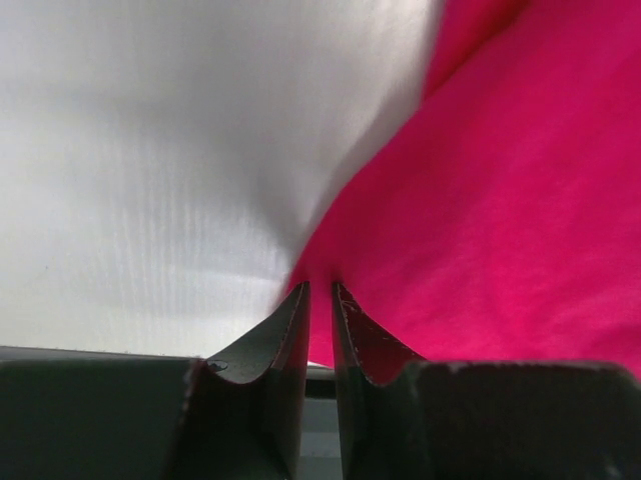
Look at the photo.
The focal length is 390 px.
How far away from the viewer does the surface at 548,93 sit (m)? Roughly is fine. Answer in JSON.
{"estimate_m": 0.11}
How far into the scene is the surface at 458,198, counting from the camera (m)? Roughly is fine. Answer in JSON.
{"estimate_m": 0.13}
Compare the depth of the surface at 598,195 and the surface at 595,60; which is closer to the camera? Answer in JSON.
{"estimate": "surface at 595,60"}
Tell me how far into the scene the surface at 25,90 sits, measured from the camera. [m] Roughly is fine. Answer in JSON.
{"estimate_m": 0.10}
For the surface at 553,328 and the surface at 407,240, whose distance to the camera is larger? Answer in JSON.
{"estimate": "surface at 553,328"}
